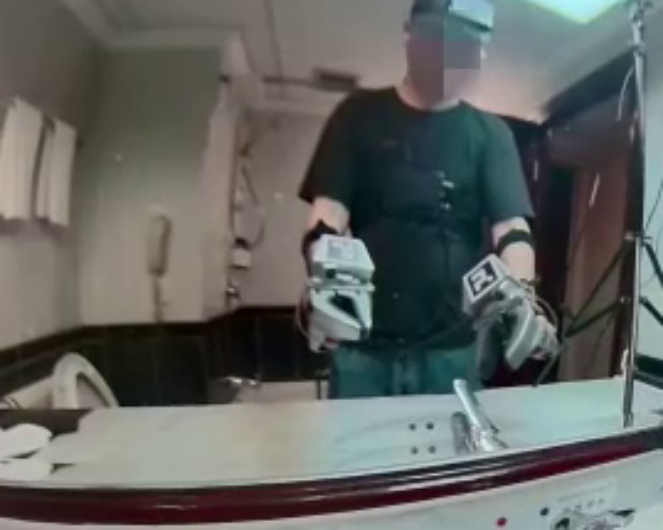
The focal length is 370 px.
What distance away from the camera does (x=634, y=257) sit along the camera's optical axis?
0.574 meters

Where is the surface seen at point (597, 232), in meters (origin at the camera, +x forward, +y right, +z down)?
(1.538, 1.269, -0.224)

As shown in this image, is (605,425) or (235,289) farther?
(235,289)

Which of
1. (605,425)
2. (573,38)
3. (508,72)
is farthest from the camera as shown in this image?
(508,72)

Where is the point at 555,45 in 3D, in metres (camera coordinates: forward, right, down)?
(1.471, 0.917, -1.097)

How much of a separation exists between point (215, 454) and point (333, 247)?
0.420m

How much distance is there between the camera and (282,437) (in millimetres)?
711

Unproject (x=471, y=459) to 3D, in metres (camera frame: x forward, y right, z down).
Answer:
(0.286, 0.115, 0.174)

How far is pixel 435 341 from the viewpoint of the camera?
89.6 cm

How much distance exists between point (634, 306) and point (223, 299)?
6.063 ft

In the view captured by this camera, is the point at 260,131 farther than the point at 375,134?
Yes

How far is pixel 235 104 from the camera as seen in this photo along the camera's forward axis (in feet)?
6.542

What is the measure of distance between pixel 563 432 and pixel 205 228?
161.4cm

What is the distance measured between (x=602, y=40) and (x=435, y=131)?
124.5 cm

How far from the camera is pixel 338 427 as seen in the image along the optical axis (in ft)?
2.416

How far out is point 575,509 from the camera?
284 millimetres

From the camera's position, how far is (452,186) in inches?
34.22

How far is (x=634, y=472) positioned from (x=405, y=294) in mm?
646

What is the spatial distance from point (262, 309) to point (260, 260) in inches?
11.37

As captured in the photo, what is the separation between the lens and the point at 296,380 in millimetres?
2346

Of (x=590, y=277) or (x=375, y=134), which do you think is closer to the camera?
(x=375, y=134)

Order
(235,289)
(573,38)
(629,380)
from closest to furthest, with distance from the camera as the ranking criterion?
(629,380) → (573,38) → (235,289)

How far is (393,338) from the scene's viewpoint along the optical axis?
89.7cm
